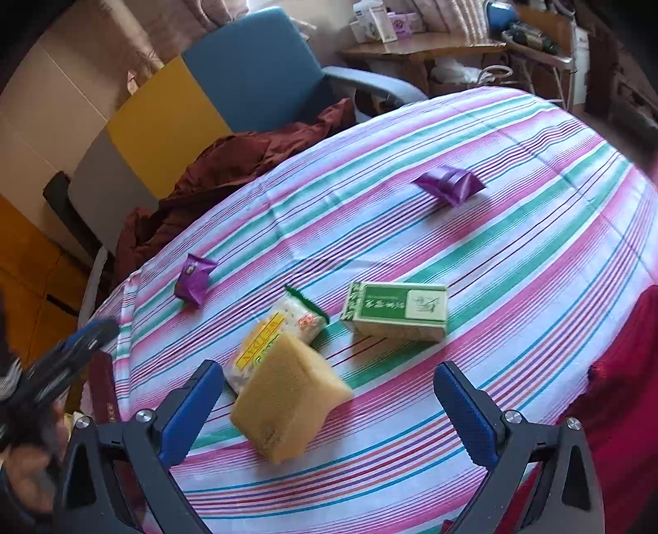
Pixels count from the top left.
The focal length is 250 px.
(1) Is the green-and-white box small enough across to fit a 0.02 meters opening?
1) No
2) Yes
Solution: 1
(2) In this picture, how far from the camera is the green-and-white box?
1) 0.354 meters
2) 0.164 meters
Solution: 2
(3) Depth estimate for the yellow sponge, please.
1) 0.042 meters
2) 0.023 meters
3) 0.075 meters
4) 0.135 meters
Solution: 4
